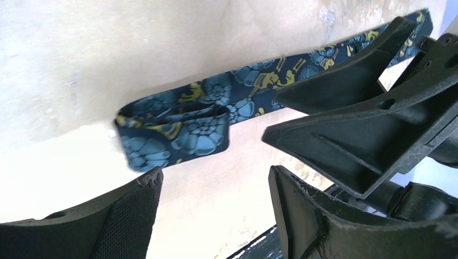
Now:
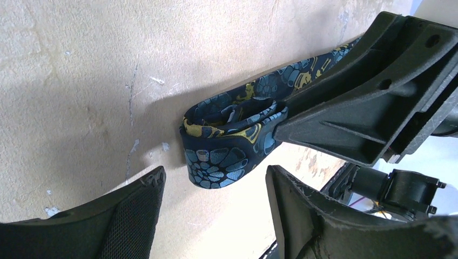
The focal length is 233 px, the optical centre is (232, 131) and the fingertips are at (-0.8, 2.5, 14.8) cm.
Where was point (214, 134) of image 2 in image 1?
[134, 125]
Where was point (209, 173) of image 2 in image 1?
[134, 158]
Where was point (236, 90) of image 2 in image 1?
[181, 88]
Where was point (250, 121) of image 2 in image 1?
[169, 118]
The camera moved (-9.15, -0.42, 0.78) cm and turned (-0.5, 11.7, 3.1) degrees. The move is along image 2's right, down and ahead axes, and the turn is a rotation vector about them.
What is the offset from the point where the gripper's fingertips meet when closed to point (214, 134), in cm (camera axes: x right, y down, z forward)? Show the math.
Same point in image 1: (134, 125)
Lens distortion: small
With the camera's turn undone = (134, 125) rotated by (0.5, -11.7, -3.1) degrees = (72, 129)
Shift in x = 72 - 214 = -142 px
Pixels from centre = 72 - 232 = -160 px
Depth = (focal length * move right - pixels from centre * move ahead) / shift = (233 * (-9.15) - (-160) * 0.78) / (-142) = (-2131.95 - (-124.8)) / (-142) = -2007.15 / (-142) = 14.1 cm
Right of the camera = (x - centre x) * depth / focal length = (214 - 232) * 14.1 / 233 = -1.1 cm
Down from the camera = (y - centre y) * depth / focal length = (134 - 131) * 14.1 / 233 = 0.2 cm
From the fingertips = (right, down, depth) - fingertips = (-1.1, 0.2, 14.1) - (-0.8, 2.5, 14.8) = (-0.3, -2.3, -0.7) cm
Between the fingers? no
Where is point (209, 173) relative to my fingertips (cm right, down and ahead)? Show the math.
Same point in image 1: (134, 158)
Lens distortion: small
With the camera's turn undone = (134, 158) rotated by (0.5, -11.7, -3.1) degrees = (74, 166)
Shift in x = 74 - 209 = -135 px
Pixels from centre = 74 - 232 = -158 px
Depth = (focal length * move right - pixels from centre * move ahead) / shift = (233 * (-9.15) - (-158) * 0.78) / (-135) = (-2131.95 - (-123.24)) / (-135) = -2008.71 / (-135) = 14.9 cm
Right of the camera = (x - centre x) * depth / focal length = (209 - 232) * 14.9 / 233 = -1.5 cm
Down from the camera = (y - centre y) * depth / focal length = (173 - 131) * 14.9 / 233 = 2.7 cm
From the fingertips = (right, down, depth) - fingertips = (-1.5, 2.7, 14.9) - (-0.8, 2.5, 14.8) = (-0.7, 0.2, 0.1) cm
Between the fingers? yes
